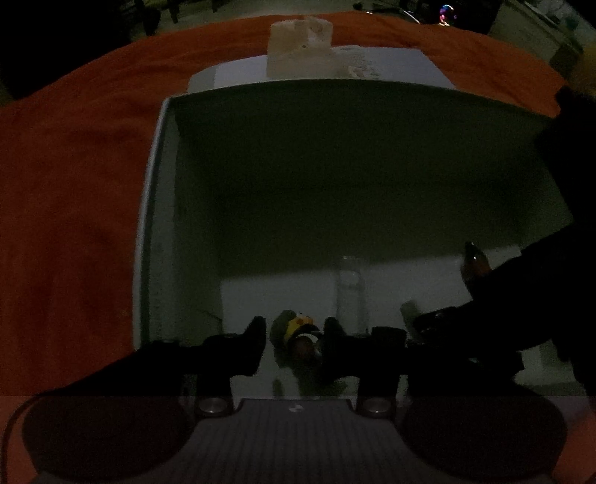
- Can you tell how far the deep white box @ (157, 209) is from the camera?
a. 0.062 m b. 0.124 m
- b
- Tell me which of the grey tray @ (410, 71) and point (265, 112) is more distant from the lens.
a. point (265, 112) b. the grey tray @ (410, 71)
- b
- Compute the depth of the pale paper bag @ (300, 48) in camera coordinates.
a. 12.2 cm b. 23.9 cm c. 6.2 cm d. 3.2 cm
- b
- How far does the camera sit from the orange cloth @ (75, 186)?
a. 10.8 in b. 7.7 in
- a
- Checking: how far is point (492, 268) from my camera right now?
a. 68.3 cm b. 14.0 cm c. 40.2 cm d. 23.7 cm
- d
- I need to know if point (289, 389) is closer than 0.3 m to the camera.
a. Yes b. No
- a
